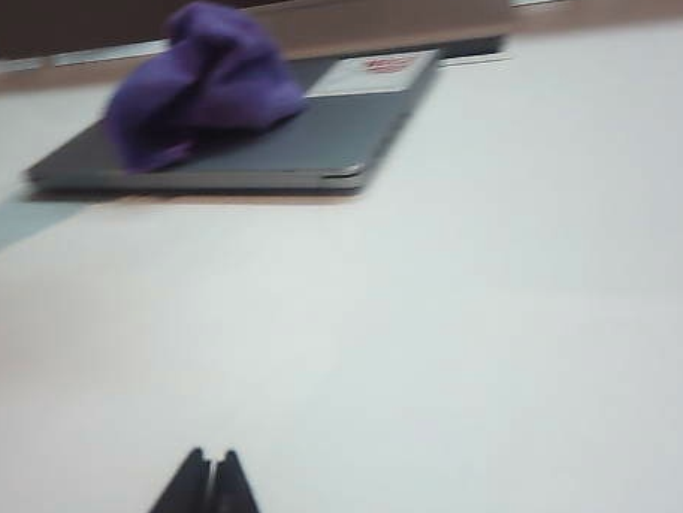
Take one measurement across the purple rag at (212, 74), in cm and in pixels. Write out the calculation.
Real size ≈ 14.9 cm
Edges: (107, 129), (272, 43)
Size in pixels = sqrt((272 - 107)^2 + (129 - 43)^2) = 186 px
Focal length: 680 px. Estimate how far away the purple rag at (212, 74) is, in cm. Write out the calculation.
Distance from the camera = focal length * real size / size in pixels = 680 * 14.9 / 186 = 54.5 cm
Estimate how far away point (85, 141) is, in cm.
64.1
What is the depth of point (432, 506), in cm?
25.3
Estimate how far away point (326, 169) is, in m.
0.47
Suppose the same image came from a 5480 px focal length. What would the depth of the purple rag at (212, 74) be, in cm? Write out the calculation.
Distance from the camera = focal length * real size / size in pixels = 5480 * 14.9 / 186 = 439.0 cm
